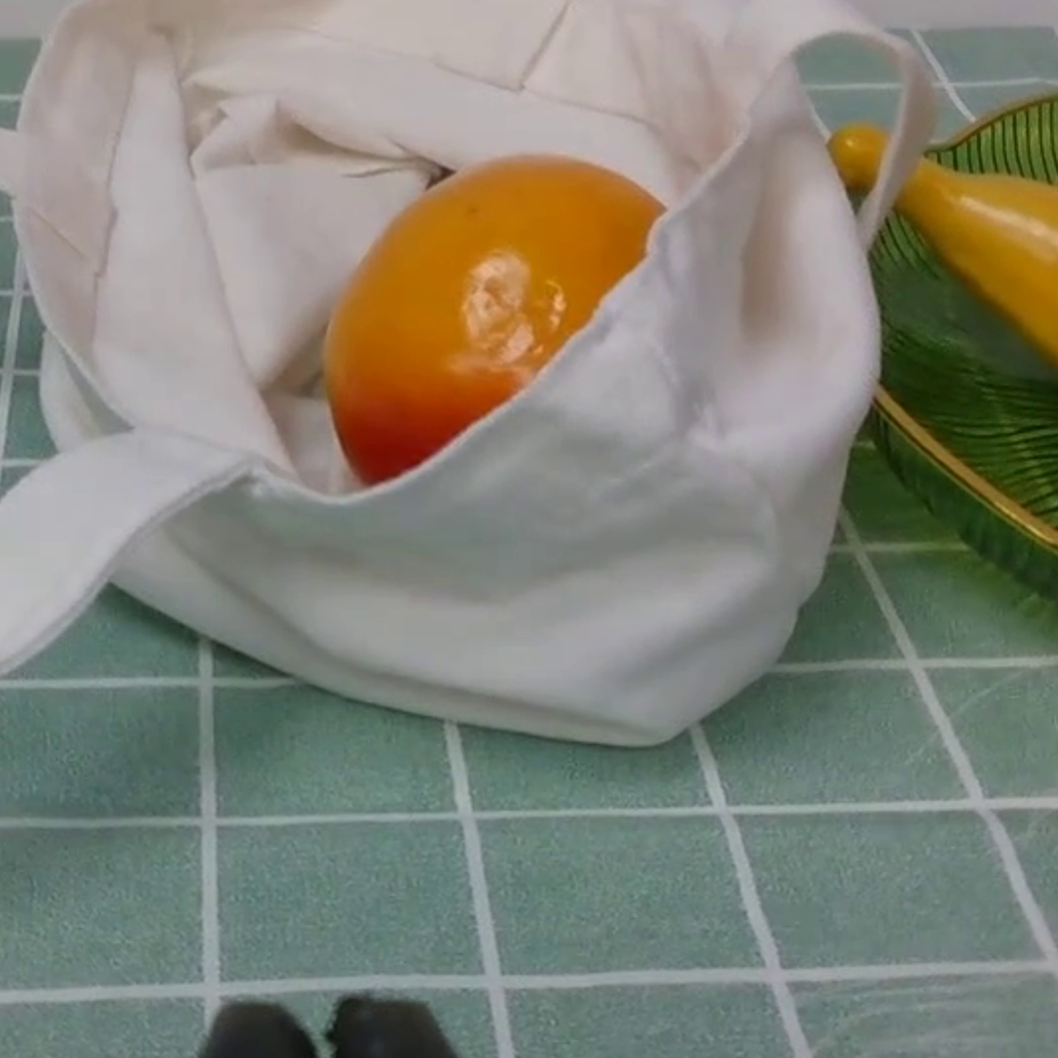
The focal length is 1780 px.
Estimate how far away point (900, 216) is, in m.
0.42
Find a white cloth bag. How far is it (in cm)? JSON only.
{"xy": [552, 509], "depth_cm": 27.6}
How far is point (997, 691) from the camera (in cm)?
34.8
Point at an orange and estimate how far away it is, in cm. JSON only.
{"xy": [475, 303], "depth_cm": 32.9}
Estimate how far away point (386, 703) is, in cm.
33.7
